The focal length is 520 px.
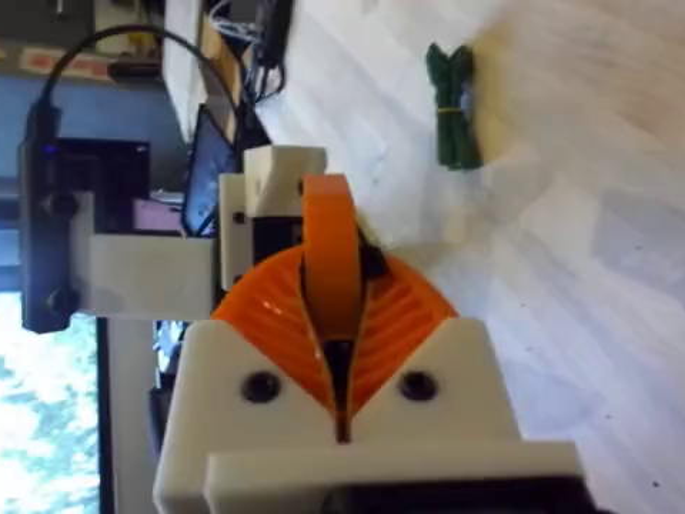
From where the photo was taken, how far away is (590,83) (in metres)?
0.326

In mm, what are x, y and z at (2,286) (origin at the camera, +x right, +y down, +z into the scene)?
(-2320, 200, 3507)

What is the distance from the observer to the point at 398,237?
52.4 cm

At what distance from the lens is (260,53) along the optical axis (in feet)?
2.858

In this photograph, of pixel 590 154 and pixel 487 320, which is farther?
pixel 487 320

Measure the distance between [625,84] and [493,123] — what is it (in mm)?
110

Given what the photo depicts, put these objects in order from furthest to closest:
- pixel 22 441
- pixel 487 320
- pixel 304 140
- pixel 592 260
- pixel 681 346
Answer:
pixel 22 441 → pixel 304 140 → pixel 487 320 → pixel 592 260 → pixel 681 346

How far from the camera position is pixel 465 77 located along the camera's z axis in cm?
42.8

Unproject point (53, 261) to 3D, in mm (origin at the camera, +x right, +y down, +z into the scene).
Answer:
(-189, 3, 338)

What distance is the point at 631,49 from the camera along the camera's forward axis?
30.2cm

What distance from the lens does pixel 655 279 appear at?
0.937ft

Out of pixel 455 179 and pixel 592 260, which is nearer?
pixel 592 260

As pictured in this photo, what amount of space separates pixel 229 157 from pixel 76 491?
3.161 m

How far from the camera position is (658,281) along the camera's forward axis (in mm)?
285

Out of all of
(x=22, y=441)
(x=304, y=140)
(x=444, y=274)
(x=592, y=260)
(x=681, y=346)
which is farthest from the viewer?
(x=22, y=441)

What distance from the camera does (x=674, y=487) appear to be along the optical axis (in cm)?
27.4

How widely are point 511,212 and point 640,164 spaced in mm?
100

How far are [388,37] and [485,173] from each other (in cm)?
22.8

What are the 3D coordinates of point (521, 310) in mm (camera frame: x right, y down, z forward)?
(127, 38, 374)

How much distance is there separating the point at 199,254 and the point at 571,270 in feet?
0.797

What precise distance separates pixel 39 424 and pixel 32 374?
1.068 feet

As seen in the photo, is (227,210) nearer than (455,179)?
Yes

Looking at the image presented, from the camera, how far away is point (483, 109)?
1.360 ft
